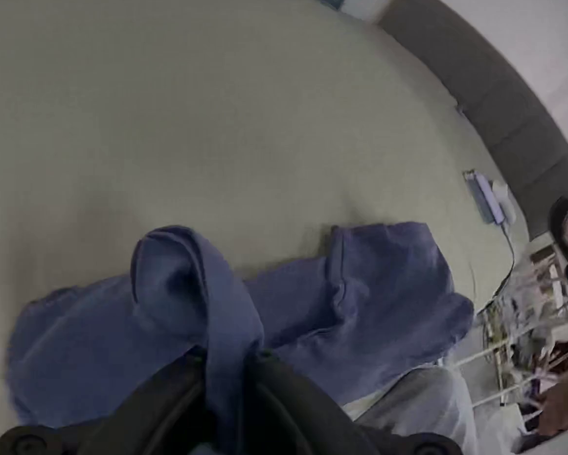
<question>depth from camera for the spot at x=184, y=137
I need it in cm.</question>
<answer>27.1 centimetres</answer>
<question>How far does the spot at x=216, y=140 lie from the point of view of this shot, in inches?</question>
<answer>11.4 inches</answer>
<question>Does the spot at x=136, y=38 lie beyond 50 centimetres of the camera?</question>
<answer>no</answer>
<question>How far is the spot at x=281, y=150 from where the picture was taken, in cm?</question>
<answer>33.0 centimetres</answer>
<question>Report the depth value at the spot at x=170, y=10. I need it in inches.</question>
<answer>15.8 inches</answer>
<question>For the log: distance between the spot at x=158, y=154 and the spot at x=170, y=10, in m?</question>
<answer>0.394 metres</answer>
